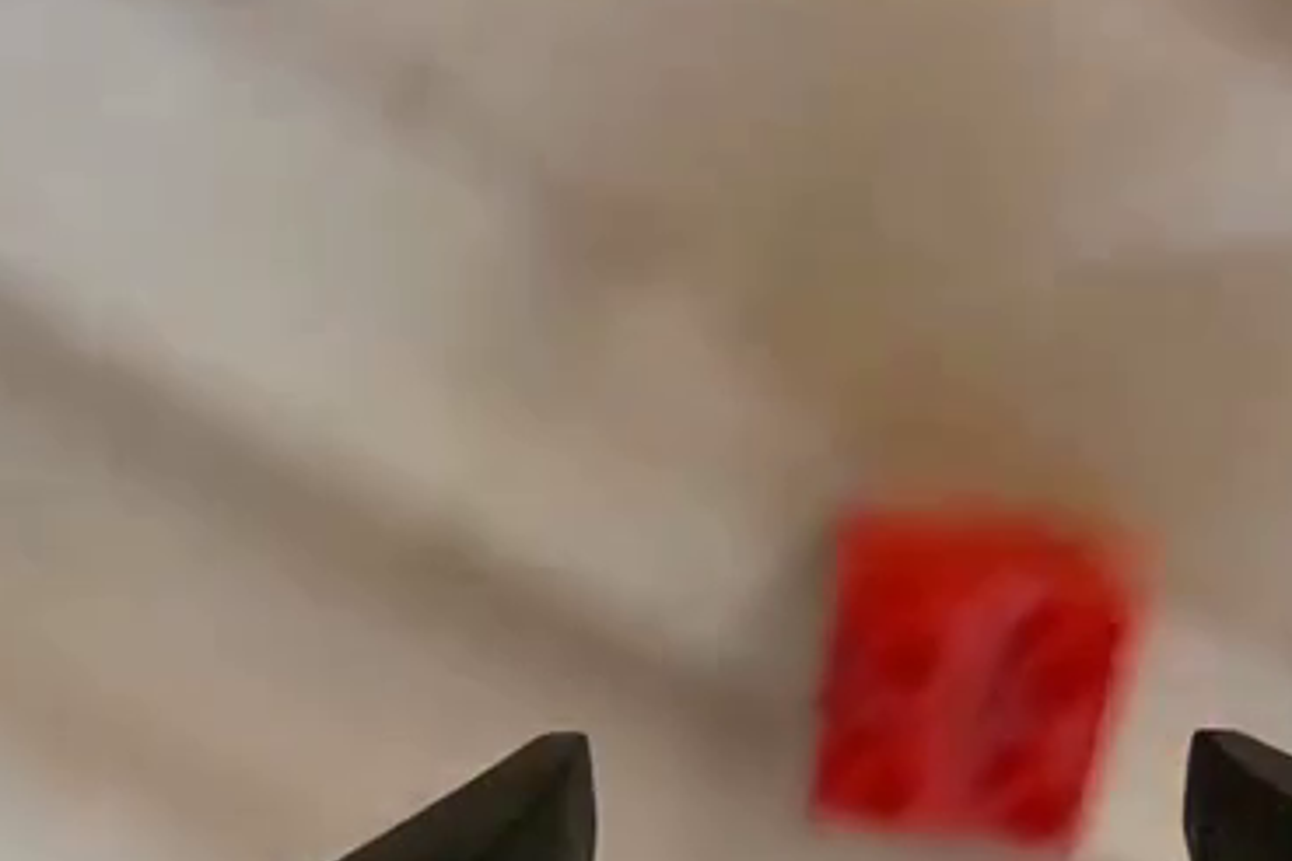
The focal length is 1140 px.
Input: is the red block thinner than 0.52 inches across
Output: no
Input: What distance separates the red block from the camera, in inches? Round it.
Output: around 5 inches
